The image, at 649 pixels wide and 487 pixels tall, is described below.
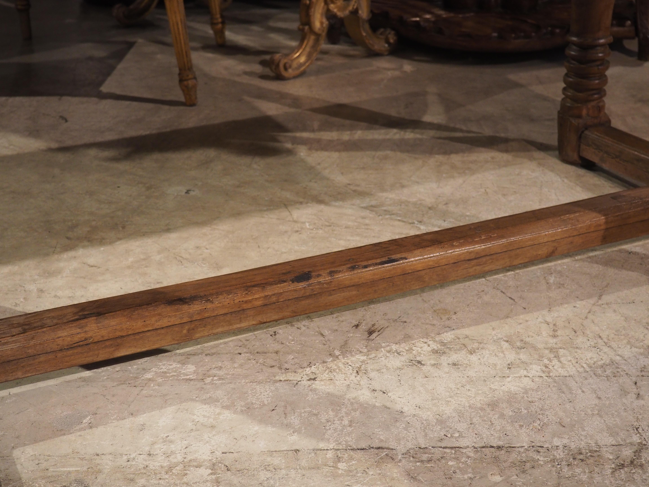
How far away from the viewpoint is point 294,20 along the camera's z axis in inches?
145

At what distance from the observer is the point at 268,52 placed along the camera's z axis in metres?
3.12

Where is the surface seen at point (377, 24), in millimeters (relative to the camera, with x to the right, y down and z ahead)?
(246, -1009, 3104)

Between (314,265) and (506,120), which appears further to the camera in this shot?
(506,120)

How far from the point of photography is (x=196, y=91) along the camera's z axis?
2441mm

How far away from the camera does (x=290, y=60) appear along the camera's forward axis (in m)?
2.68

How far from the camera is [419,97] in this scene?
2.47 m

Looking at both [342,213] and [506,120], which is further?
[506,120]

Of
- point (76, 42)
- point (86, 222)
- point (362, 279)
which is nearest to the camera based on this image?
point (362, 279)

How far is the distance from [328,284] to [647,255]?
0.76 meters

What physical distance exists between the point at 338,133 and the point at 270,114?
32cm

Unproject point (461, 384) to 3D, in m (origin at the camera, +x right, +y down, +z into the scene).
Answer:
(0.23, 0.24, 1.15)

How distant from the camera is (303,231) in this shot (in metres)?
1.61

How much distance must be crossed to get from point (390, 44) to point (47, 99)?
4.86 feet

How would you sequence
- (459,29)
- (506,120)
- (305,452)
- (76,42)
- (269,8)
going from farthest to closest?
1. (269,8)
2. (76,42)
3. (459,29)
4. (506,120)
5. (305,452)

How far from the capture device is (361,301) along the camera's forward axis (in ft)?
4.28

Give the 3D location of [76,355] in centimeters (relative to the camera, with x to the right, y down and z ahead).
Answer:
(-42, 19, 113)

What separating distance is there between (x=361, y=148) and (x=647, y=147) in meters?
0.80

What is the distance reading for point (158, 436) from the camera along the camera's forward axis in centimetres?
106

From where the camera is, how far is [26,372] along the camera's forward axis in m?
1.12

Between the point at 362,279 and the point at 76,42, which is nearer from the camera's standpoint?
the point at 362,279

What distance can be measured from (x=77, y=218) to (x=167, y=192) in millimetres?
245

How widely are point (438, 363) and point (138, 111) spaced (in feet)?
5.40
